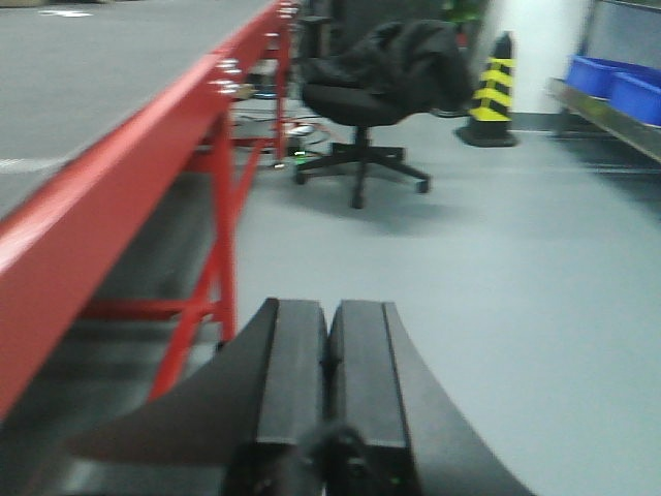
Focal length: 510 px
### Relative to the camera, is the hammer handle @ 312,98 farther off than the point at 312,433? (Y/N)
No hammer handle in view

### Can you tell how far the plain grey floor @ 496,269 is from the camera? Roughly is fine.
1.8 meters

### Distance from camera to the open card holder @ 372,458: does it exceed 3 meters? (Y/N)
Open card holder not visible

### How far from the camera would you say the point at 524,27 is? Roughly is fine.
3.1 meters

### What's the camera depth reading for the point at 616,290? Roughly is fine.
1.7 meters

